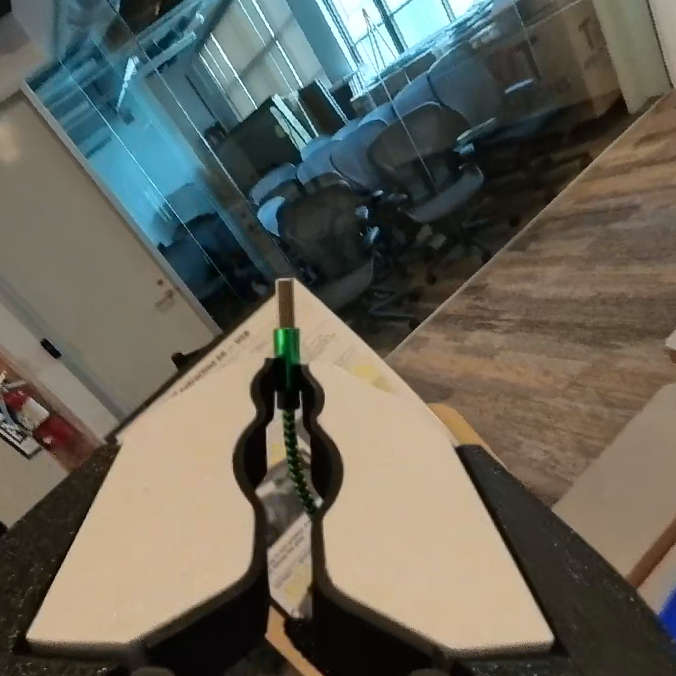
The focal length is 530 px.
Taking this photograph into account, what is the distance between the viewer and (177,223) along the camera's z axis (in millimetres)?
3884

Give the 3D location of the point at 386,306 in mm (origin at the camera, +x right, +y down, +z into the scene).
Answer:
(298, -171, 3589)

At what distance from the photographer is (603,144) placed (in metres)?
3.942

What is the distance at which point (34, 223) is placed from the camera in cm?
336.8

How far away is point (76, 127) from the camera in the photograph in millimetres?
3529

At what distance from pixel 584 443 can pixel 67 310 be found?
3.188 m

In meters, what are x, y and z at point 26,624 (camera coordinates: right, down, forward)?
(-0.038, 0.035, 0.057)

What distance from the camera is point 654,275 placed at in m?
2.422

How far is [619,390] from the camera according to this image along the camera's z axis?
6.468 ft

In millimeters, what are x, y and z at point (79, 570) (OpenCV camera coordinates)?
(-35, 32, 65)

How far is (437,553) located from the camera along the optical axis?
0.237 feet

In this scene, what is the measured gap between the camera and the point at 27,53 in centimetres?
325.5

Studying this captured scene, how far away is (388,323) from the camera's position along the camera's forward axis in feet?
11.528
